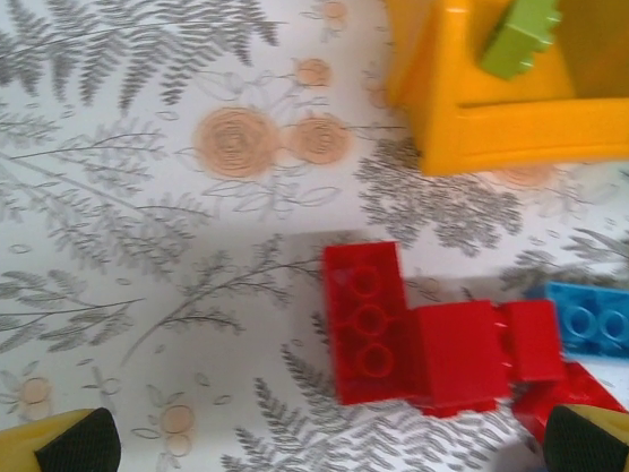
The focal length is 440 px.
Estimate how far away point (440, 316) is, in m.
0.171
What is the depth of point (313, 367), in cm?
19.1
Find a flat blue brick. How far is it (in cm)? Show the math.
Position in the image: (618, 322)
Edges: (610, 358), (616, 289)
Span in pixels = sqrt((616 - 610)**2 + (358 - 289)**2) = 69 px
Actual span ~ 3.0 cm
Depth = focal length * actual span / span in pixels = 440 * 3.0 / 69 = 19.1 cm
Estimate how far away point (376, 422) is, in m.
0.188
